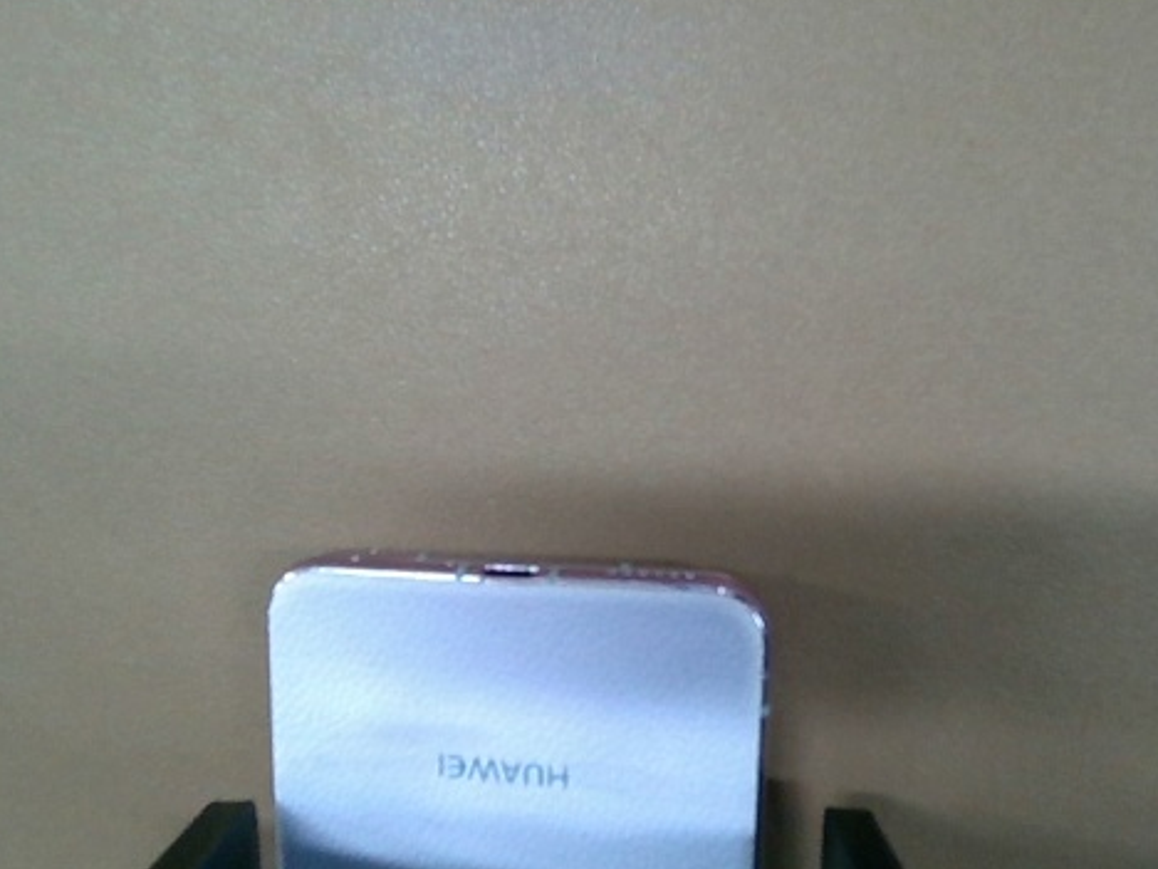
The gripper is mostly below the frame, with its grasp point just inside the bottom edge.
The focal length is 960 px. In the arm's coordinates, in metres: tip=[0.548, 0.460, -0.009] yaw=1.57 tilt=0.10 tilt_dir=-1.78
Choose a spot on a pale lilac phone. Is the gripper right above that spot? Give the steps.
Pale lilac phone: pixel (523, 813)
Spot straight below the gripper: (549, 830)
Error right in the picture ≈ 0.000 m
Error up in the picture ≈ 0.013 m
Picture right, in the arm's axes = (cos(yaw), sin(yaw)) = (cos(1.57), sin(1.57)) = (0.001, 1.000)
Picture up, in the arm's axes = (-sin(yaw), cos(yaw)) = (-1.000, 0.001)
Move = error right · picture right + error up · picture up = 0.000 · (0.001, 1.000) + 0.013 · (-1.000, 0.001) = (-0.013, 0.000) m
Goal = tip + move = (0.548, 0.460) + (-0.013, 0.000) = (0.535, 0.460) m
Distance to move = √((-0.013)² + 0.000²) = 0.013 m
Lined up (within 0.02 m)? 0.013 < 0.02, so yes
